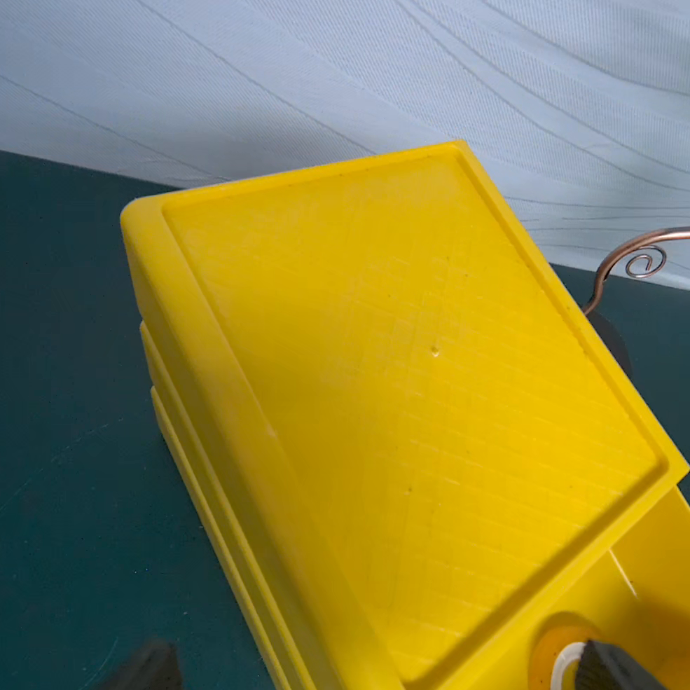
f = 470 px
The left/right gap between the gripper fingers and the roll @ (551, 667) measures 8.2 cm right.
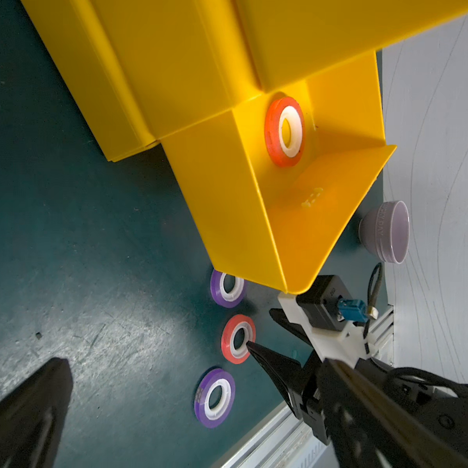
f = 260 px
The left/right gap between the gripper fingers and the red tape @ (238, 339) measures 4.8 cm right.
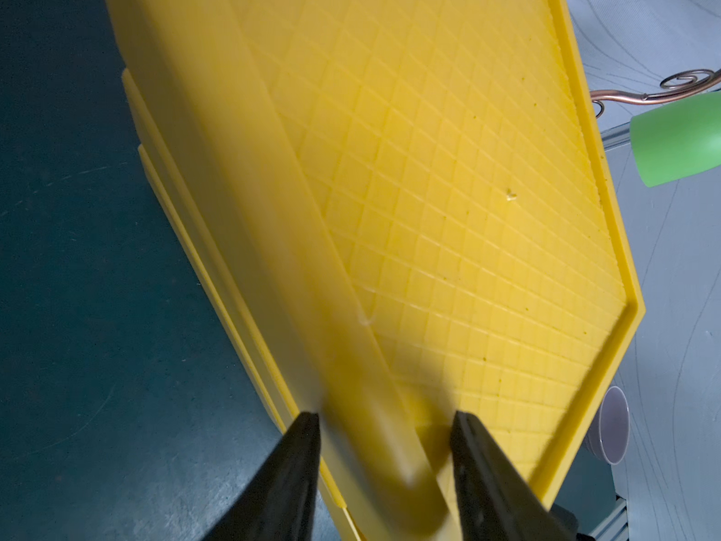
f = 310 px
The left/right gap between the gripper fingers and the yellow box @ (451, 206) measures 2.0 cm right.
